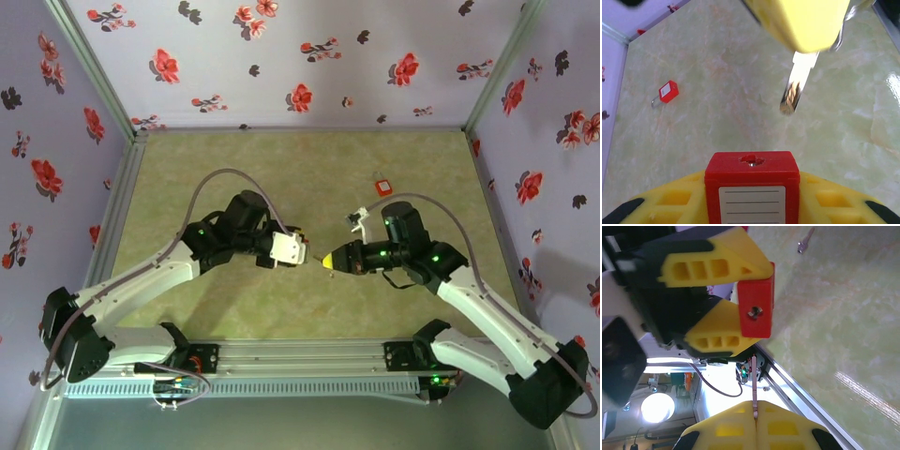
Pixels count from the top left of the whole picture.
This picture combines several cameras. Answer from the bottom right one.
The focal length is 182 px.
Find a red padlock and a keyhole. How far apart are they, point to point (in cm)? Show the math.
Red padlock: at (756, 296), depth ~ 10.5 cm
Keyhole: at (755, 311), depth ~ 11.4 cm
Gap in the image plane ~ 0.8 cm
Depth gap = 11.4 - 10.5 = 0.9 cm
Straight-line distance = sqrt(gap in the image plane**2 + depth gap**2) = sqrt(0.8**2 + 0.9**2) = 1.2 cm
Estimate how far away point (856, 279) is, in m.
0.27
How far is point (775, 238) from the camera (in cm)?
46.1
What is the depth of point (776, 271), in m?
0.45
